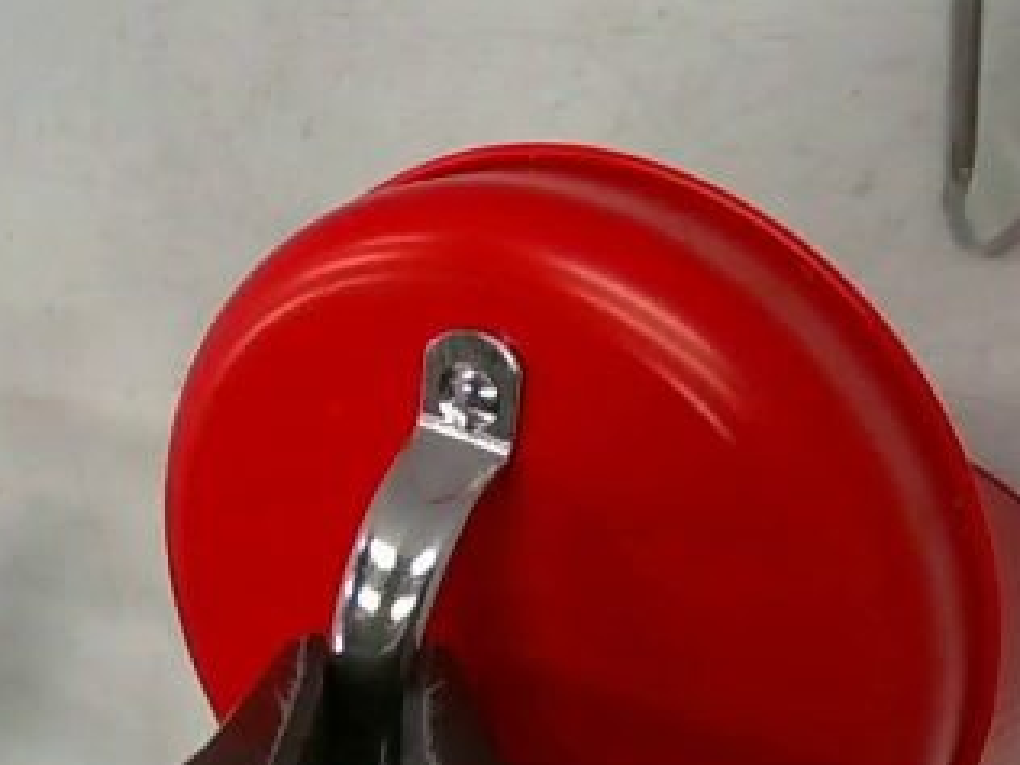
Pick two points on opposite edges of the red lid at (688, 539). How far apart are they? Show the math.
True size: about 9.7 cm
Endpoints: (206, 342), (994, 665)
Apparent size = sqrt((994 - 206)^2 + (665 - 342)^2) = 852 px
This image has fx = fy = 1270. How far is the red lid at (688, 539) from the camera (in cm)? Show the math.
Distance = focal length * true size / apparent size = 1270 * 9.7 / 852 = 14.5 cm
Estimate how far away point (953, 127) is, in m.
0.328
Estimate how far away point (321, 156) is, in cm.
46.6
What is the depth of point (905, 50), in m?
0.334
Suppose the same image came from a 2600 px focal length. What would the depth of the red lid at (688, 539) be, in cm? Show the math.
Distance = focal length * true size / apparent size = 2600 * 9.7 / 852 = 29.6 cm
